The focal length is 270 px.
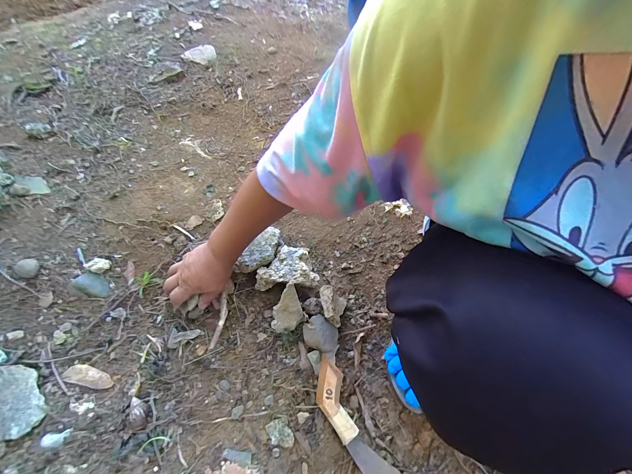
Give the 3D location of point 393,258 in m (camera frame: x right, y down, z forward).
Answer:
(0.156, 0.043, 0.553)

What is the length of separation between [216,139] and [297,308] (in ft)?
1.551

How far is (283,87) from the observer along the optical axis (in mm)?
723

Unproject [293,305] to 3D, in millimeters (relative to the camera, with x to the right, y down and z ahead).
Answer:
(-38, 119, 477)

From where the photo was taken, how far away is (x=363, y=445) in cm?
41.4

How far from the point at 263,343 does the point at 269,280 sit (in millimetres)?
109

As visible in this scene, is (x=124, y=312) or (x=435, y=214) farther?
(x=124, y=312)

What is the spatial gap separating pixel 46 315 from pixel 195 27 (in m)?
1.009

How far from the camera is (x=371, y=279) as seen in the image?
53.8 cm

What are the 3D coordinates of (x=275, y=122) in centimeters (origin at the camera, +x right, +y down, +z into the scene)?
(-10.2, -28.7, 68.8)

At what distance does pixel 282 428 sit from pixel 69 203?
623 millimetres

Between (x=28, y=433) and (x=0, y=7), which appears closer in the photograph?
(x=28, y=433)

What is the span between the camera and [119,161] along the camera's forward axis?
2.095 ft

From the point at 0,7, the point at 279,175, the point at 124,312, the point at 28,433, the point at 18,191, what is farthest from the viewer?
the point at 0,7

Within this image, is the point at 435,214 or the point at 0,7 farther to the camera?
the point at 0,7

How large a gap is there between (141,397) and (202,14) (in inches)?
51.25

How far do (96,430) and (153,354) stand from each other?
0.381ft

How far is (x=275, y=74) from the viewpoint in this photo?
74.7cm

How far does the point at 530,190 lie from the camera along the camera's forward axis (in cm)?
13.8

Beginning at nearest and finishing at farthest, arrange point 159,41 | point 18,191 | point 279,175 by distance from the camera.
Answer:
point 279,175
point 18,191
point 159,41

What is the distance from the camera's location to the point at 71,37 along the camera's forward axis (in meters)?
1.042

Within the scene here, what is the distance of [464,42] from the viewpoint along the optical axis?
0.428 ft

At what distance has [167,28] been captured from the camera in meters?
1.029
